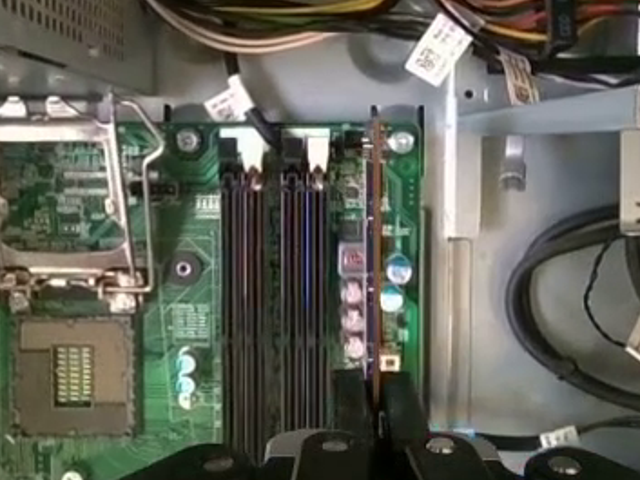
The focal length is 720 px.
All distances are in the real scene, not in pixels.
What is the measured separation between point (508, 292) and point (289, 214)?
0.084 m

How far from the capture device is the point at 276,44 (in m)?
0.239

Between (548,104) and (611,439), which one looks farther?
(611,439)

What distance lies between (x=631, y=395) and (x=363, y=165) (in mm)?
121

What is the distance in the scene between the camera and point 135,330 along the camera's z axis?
0.248 metres

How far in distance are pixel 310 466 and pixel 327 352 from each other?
0.438 ft

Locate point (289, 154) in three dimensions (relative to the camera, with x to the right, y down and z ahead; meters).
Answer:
(-0.010, -0.027, 0.225)

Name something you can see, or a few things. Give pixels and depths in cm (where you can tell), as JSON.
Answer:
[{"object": "open processor socket", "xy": [69, 254], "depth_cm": 23.8}, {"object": "ram", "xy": [372, 243]}]

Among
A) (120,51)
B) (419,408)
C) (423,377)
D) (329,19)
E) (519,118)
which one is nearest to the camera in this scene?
(419,408)

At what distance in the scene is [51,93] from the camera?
0.661 ft

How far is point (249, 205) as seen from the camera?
0.238 metres

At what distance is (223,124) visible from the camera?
0.240m

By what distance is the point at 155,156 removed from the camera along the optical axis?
22.0cm

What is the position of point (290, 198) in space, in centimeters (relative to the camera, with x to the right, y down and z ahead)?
(-1.0, -1.4, 23.7)

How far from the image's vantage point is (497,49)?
210mm

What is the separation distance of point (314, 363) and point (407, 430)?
11.7 cm

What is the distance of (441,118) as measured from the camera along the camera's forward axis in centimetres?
25.0

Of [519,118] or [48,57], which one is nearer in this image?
[48,57]
